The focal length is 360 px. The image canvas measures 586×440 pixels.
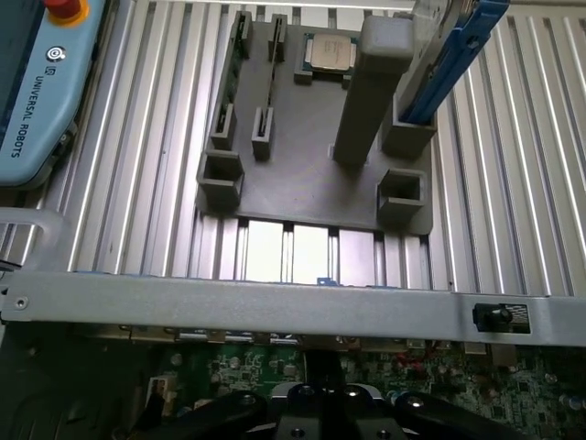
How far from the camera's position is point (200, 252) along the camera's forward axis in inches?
12.05

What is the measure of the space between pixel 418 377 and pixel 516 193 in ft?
0.646

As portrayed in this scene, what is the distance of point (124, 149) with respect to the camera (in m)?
0.338

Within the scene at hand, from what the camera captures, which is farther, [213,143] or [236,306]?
[213,143]

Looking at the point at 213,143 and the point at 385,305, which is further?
the point at 213,143

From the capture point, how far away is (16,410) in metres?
0.132

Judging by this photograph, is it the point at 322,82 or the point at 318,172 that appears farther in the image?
the point at 322,82

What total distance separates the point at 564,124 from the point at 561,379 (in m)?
0.250

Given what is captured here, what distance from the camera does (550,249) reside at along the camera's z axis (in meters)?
0.313

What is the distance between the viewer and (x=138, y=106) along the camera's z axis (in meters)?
0.353

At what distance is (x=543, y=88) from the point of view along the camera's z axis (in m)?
0.375

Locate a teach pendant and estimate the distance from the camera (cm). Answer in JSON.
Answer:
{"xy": [32, 102], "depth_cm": 30.6}

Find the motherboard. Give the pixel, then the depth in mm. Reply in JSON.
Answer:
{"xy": [513, 384], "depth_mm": 257}

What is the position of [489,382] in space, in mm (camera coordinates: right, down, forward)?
(142, 114, 257)

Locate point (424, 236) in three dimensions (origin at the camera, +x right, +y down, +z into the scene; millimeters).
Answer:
(117, 11, 318)

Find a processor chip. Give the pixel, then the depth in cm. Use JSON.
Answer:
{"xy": [330, 52], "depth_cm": 35.7}

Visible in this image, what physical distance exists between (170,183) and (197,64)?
5.40 inches

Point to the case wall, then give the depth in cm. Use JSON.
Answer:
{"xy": [275, 302], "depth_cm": 12.3}

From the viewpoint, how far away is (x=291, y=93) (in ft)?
1.162

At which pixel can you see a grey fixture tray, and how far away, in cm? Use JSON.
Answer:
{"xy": [311, 175], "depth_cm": 32.7}

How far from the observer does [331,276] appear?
0.301m

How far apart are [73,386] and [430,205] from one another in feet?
0.948
